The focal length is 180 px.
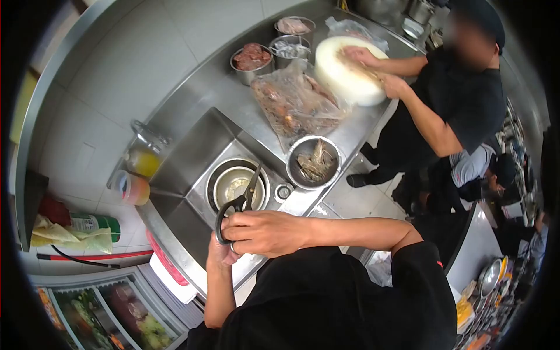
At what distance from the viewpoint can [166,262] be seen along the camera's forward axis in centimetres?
73.2

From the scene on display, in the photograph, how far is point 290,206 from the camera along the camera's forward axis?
0.587 meters

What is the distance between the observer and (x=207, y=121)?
991 mm

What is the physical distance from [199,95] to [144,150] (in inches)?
13.66

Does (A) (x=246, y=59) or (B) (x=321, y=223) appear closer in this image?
(B) (x=321, y=223)

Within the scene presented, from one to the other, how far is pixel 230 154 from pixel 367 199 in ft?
3.380

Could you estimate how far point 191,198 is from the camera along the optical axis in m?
0.927

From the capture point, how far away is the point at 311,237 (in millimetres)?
267

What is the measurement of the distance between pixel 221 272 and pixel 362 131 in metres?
0.668

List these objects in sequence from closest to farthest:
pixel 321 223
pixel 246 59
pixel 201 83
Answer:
pixel 321 223, pixel 246 59, pixel 201 83

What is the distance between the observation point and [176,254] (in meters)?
0.545

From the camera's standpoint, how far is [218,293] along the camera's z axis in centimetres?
30.0

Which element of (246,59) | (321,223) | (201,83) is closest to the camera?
(321,223)

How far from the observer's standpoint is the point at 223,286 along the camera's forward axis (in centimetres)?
30.7

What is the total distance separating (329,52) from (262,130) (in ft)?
1.446

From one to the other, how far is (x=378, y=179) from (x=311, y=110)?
999mm

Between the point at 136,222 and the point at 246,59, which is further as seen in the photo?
the point at 136,222

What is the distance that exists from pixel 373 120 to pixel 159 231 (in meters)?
1.003

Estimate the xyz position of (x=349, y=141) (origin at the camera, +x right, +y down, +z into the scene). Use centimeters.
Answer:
(25.4, -10.8, 62.0)

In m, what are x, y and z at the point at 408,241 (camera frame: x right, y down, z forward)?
(0.232, 0.127, 0.245)

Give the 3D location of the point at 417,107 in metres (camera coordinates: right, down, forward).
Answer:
(0.401, -0.186, 0.388)

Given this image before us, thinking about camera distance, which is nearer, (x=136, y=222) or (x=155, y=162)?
(x=155, y=162)

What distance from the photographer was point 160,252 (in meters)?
0.736
